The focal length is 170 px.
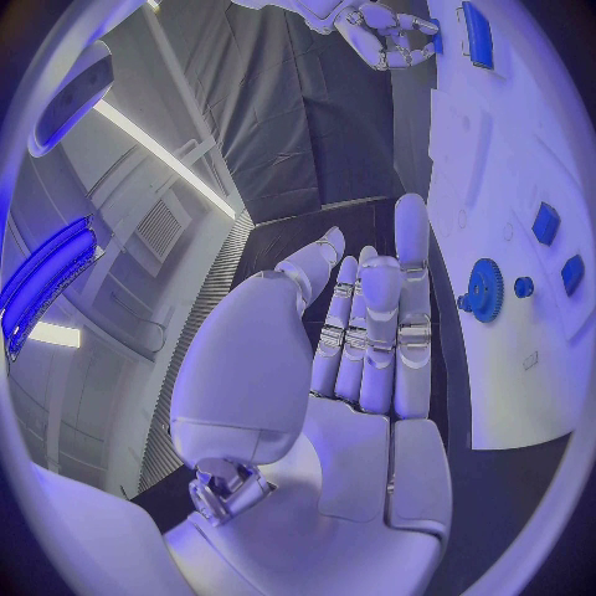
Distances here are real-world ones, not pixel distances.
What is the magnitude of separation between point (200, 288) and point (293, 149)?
1.126 m

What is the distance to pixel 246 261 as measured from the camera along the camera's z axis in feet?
3.945

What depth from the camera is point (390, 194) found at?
99.0 centimetres

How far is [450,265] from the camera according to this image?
0.217m

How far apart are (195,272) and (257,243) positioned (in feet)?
2.262

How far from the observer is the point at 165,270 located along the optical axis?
134.2 cm

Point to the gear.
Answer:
[482, 288]

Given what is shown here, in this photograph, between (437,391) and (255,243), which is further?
(255,243)

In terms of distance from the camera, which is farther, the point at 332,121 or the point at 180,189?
the point at 180,189

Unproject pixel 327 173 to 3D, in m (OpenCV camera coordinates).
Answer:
(0.174, -0.688, 1.009)

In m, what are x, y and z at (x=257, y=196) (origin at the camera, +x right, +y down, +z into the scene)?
(-0.351, -0.659, 1.220)

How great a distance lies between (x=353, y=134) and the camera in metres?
0.784

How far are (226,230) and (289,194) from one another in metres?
0.826

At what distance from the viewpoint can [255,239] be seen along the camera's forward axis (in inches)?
51.47

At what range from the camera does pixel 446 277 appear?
9.24 inches

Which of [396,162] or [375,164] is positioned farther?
[375,164]

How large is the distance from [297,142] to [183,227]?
1.416 m

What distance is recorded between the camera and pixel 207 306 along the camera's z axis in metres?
1.133
